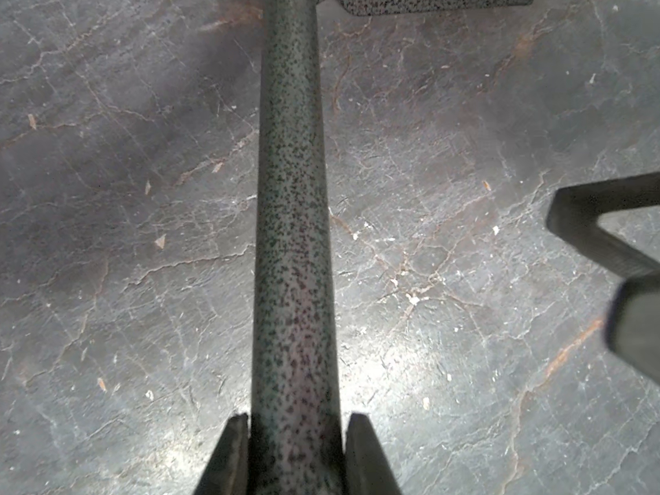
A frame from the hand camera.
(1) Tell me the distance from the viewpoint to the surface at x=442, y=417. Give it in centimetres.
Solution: 23.3
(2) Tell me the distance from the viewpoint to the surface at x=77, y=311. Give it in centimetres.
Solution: 16.7
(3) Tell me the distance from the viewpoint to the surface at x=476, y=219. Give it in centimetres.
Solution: 23.4
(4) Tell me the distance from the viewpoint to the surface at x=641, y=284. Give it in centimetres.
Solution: 8.1
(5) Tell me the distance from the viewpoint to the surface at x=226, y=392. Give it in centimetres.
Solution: 19.1
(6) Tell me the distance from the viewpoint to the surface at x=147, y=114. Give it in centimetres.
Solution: 17.2
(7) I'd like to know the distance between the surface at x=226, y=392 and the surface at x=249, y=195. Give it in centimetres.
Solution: 9.2
